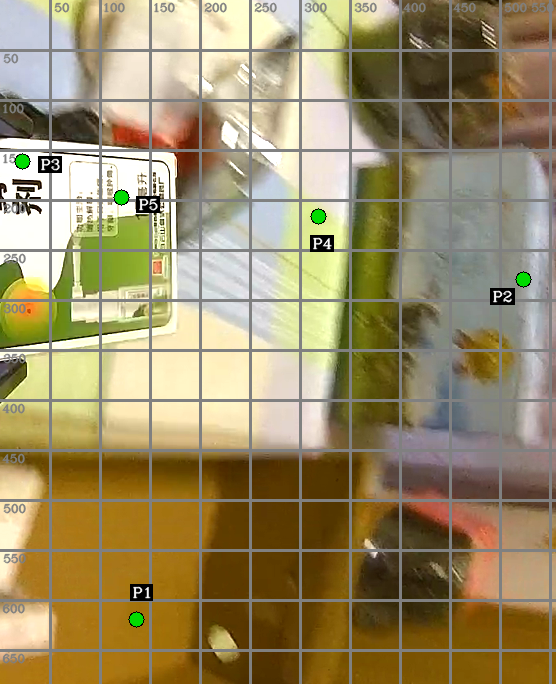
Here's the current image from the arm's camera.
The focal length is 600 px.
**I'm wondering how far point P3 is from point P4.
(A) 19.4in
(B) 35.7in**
(A) 19.4in

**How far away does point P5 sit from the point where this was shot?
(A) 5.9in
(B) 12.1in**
(A) 5.9in

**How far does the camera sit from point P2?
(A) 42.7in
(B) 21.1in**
(B) 21.1in

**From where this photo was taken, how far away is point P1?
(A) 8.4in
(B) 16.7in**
(B) 16.7in

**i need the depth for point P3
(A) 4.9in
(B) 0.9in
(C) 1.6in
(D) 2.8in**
(A) 4.9in

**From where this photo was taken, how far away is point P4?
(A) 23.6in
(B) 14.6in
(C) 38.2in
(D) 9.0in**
(A) 23.6in

